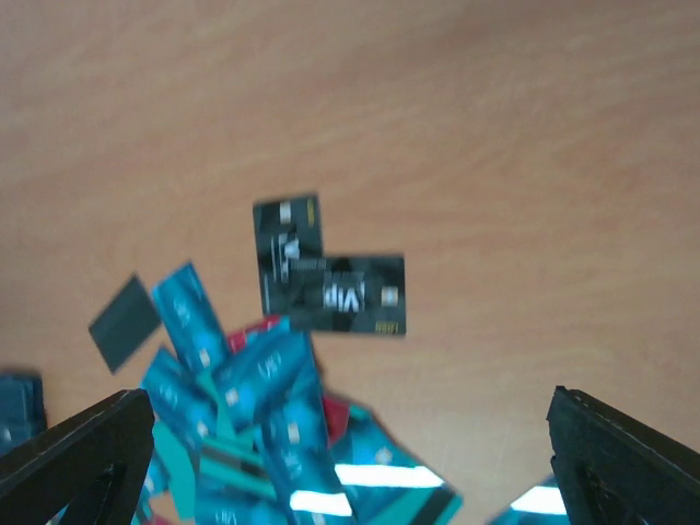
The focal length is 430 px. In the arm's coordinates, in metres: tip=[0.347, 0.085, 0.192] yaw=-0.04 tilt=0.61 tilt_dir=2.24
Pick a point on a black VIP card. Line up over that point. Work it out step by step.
Black VIP card: at (288, 223)
Going straight down, the gripper lands at: (473, 315)
Error right in the image ≈ -0.128 m
Error up in the image ≈ 0.059 m
Image right, in the arm's axes = (cos(yaw), sin(yaw)) = (cos(-0.04), sin(-0.04)) = (0.999, -0.040)
Image up, in the arm's axes = (-sin(yaw), cos(yaw)) = (0.040, 0.999)
Move = error right · image right + error up · image up = -0.128 · (0.999, -0.040) + 0.059 · (0.040, 0.999) = (-0.126, 0.064) m
New position = tip + move = (0.347, 0.085) + (-0.126, 0.064) = (0.221, 0.149) m
Length of the move = √((-0.126)² + 0.064²) = 0.141 m
Already lined up (within 0.02 m)? 0.141 ≥ 0.02, so no
